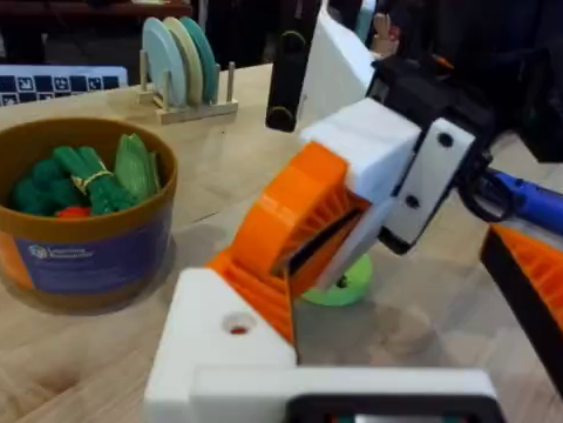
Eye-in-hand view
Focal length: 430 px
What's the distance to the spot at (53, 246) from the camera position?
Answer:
27.2 cm
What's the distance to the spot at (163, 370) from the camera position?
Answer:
9.8 cm
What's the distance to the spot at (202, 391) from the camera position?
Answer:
8.9 cm
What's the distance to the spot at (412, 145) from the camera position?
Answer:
19.4 cm
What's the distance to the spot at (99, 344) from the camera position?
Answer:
30.8 cm
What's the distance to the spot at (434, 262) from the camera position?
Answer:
45.1 cm
